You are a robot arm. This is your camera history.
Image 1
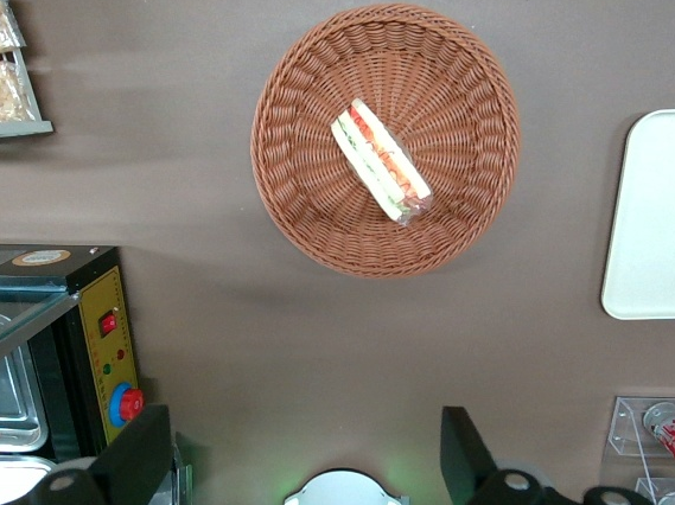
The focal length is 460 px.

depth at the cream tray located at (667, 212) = 56.5 cm
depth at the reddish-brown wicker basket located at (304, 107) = 53.8 cm
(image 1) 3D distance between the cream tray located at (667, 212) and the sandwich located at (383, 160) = 37.8 cm
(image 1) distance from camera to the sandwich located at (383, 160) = 47.0 cm
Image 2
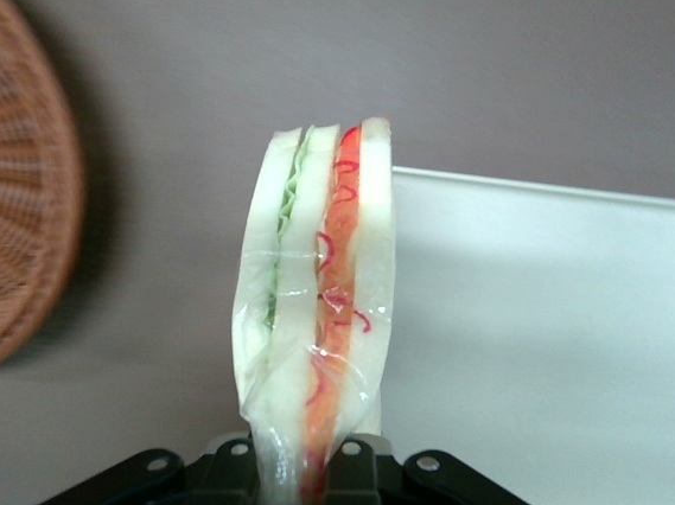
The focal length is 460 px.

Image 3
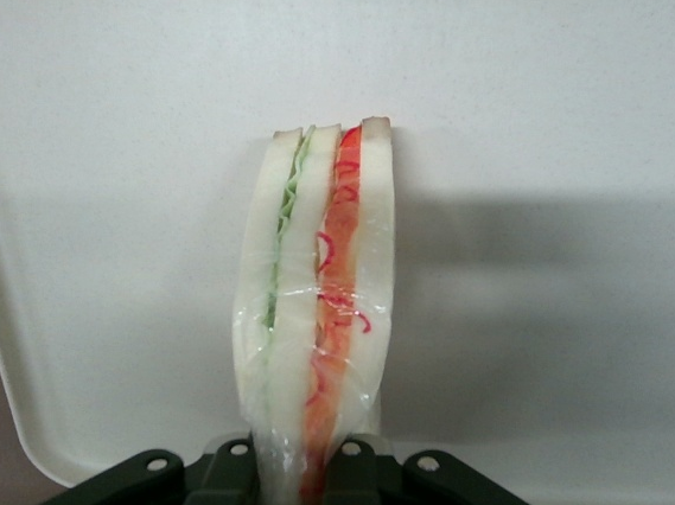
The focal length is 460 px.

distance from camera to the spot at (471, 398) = 22.5 cm
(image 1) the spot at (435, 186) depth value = 55.6 cm
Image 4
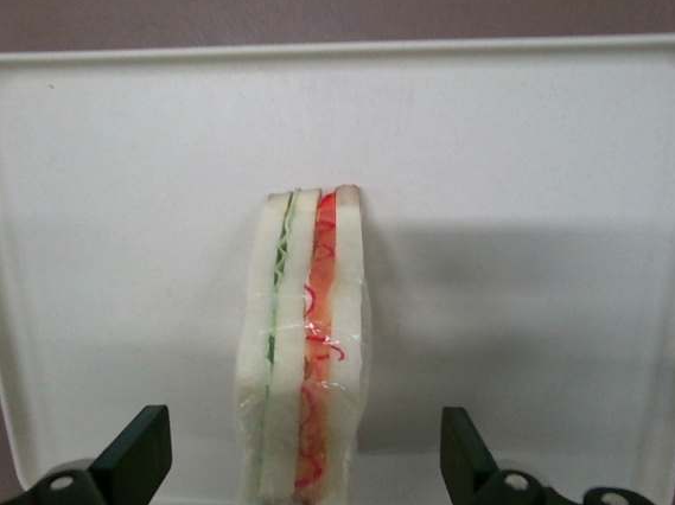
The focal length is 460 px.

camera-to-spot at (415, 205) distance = 23.1 cm
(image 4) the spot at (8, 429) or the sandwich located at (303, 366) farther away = the spot at (8, 429)
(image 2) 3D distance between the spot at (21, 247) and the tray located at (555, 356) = 38.8 cm
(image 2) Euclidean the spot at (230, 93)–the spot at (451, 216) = 17.0 cm
